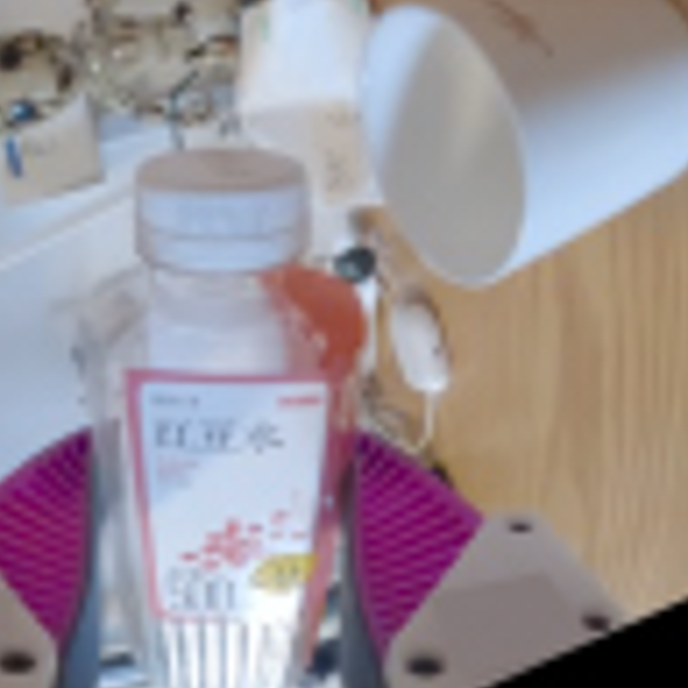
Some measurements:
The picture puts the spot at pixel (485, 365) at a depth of 34.9 cm.
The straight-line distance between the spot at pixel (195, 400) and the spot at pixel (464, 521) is 5.8 cm.
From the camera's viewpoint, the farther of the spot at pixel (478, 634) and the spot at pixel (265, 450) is the spot at pixel (265, 450).
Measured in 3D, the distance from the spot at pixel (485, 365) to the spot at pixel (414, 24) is 23.3 cm.
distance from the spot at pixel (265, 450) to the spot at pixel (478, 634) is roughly 5.4 cm
